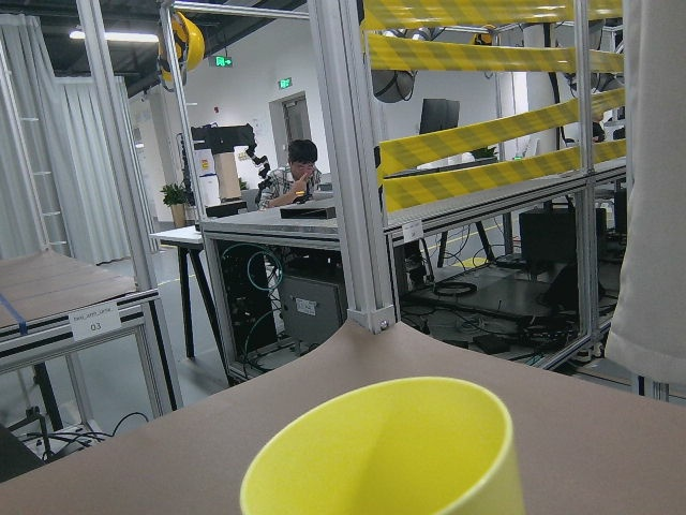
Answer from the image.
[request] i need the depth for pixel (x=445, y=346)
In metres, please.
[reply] From the lens, pixel (x=445, y=346) is about 0.432 m away.
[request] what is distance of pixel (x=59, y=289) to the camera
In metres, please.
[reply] Pixel (x=59, y=289) lies at roughly 1.078 m from the camera.
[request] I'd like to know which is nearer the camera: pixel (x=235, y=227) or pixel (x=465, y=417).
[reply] Looking at pixel (x=235, y=227) and pixel (x=465, y=417), what sits nearer the lens is pixel (x=465, y=417).
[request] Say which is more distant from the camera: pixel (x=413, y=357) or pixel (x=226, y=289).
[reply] Measured from the camera, the farther of pixel (x=413, y=357) and pixel (x=226, y=289) is pixel (x=226, y=289).
